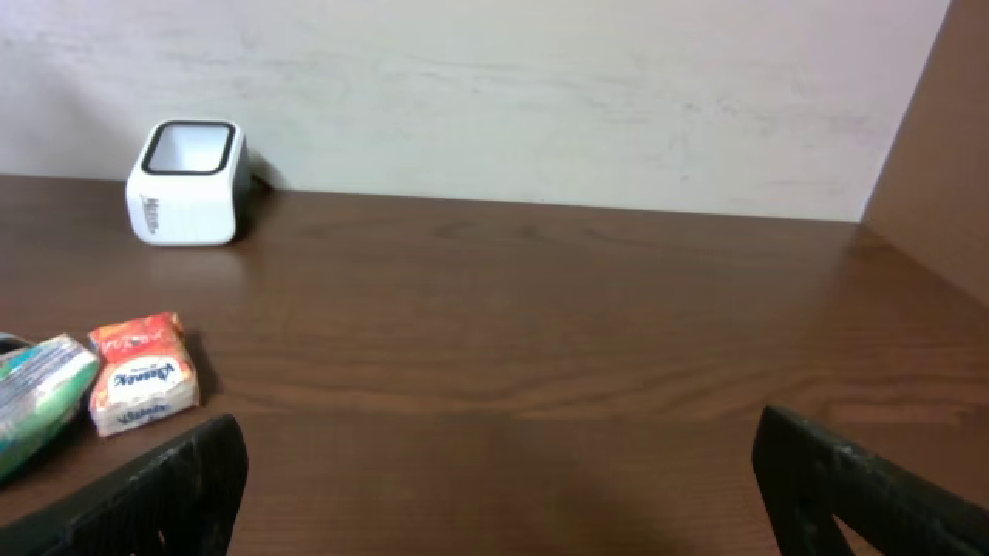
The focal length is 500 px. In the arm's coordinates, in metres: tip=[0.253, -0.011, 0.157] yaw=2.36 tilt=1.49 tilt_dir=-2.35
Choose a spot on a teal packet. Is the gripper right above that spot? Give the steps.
Teal packet: at (50, 369)
Going straight down, the gripper lands: below the image
Offset right in the image ≈ -0.224 m
Offset up in the image ≈ 0.134 m
Image right, in the arm's axes = (cos(yaw), sin(yaw)) = (cos(2.36), sin(2.36)) = (-0.710, 0.704)
Image up, in the arm's axes = (-sin(yaw), cos(yaw)) = (-0.704, -0.710)
Move = offset right * image right + offset up * image up = -0.224 * (-0.710, 0.704) + 0.134 * (-0.704, -0.710) = (0.065, -0.253) m
New position = tip + move = (0.253, -0.011) + (0.065, -0.253) = (0.318, -0.264) m
Distance to move = sqrt(0.065^2 + (-0.253)^2) = 0.261 m
Lined up (within 0.02 m)? 0.261 >= 0.02, so no
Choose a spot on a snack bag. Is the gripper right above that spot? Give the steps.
Snack bag: at (146, 388)
Going straight down, the gripper lands: below the image
Offset right in the image ≈ -0.187 m
Offset up in the image ≈ 0.146 m
Image right, in the arm's axes = (cos(yaw), sin(yaw)) = (cos(2.36), sin(2.36)) = (-0.710, 0.704)
Image up, in the arm's axes = (-sin(yaw), cos(yaw)) = (-0.704, -0.710)
Move = offset right * image right + offset up * image up = -0.187 * (-0.710, 0.704) + 0.146 * (-0.704, -0.710) = (0.030, -0.235) m
New position = tip + move = (0.253, -0.011) + (0.030, -0.235) = (0.283, -0.246) m
Distance to move = sqrt(0.030^2 + (-0.235)^2) = 0.237 m
Lined up (within 0.02 m)? 0.237 >= 0.02, so no
